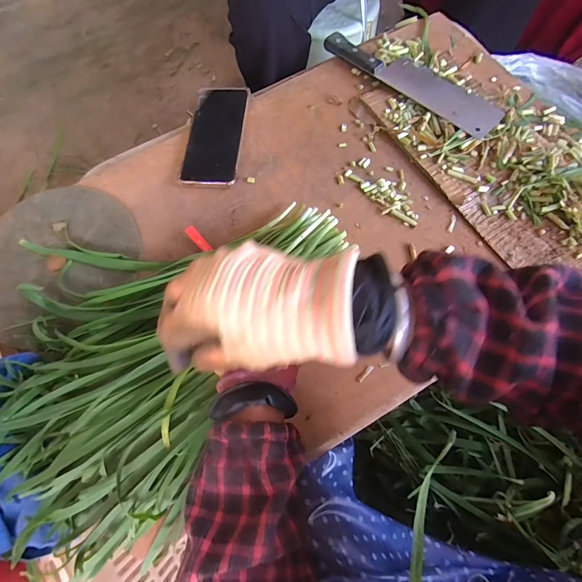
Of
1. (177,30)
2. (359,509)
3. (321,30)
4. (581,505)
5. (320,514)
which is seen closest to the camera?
(320,514)

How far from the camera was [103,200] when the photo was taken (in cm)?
43.7

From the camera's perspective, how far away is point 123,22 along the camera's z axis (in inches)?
40.41

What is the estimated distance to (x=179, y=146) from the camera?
45.6 centimetres

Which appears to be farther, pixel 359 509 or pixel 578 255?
pixel 578 255

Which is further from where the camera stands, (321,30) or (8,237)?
(321,30)

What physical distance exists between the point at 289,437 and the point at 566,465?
35.3 cm

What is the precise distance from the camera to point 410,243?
40.5 centimetres

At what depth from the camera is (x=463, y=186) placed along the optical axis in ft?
1.377

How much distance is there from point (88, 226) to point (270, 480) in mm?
383

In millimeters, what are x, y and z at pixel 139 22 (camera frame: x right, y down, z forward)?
(-472, -836, 1030)

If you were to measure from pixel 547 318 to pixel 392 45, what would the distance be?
504mm

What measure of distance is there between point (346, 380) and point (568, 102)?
2.495 ft

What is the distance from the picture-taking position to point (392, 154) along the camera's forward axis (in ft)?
1.458

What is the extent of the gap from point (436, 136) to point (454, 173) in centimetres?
5.8

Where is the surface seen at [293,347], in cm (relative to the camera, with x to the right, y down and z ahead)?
(0.1, 3.2, 19.0)

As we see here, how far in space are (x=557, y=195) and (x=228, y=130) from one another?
0.421 meters

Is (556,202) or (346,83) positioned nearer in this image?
(556,202)

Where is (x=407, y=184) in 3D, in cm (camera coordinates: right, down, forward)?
(15.1, -13.8, 43.0)

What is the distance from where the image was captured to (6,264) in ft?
1.370

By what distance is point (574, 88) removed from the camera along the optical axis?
0.659m

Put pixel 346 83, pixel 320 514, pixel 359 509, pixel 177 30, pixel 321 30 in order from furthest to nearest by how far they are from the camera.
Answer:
pixel 177 30
pixel 321 30
pixel 346 83
pixel 359 509
pixel 320 514

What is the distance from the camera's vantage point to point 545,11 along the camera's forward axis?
73.6 cm
